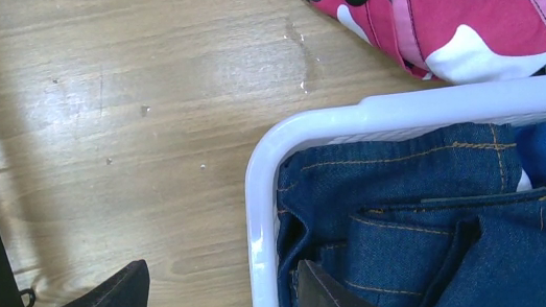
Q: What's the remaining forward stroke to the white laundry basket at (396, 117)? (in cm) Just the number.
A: 8.8
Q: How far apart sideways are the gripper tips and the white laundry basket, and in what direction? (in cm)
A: 8.6 to the right
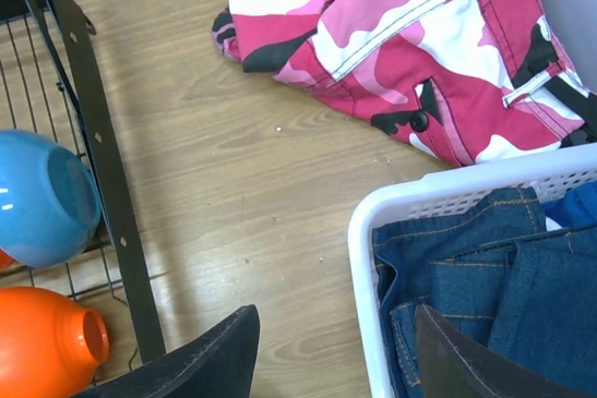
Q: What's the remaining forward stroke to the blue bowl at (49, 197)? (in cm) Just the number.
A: 16.7
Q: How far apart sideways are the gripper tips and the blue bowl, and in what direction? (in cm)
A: 22.6 to the left
